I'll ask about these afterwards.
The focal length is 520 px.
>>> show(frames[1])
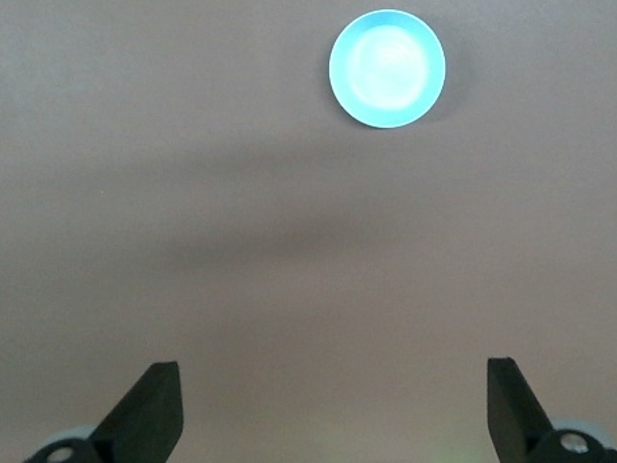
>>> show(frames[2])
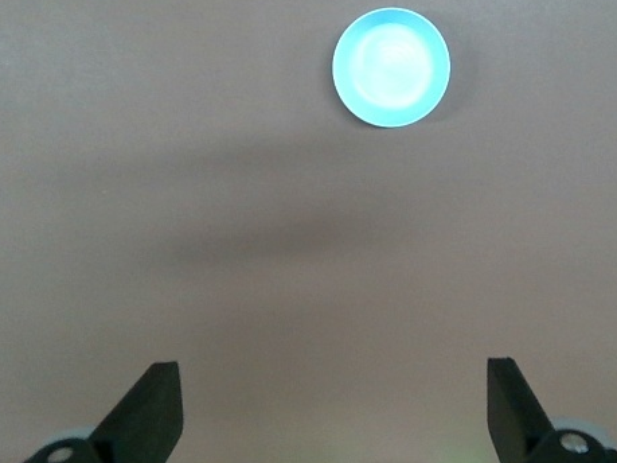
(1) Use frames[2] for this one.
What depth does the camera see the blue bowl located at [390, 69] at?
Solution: 57 cm
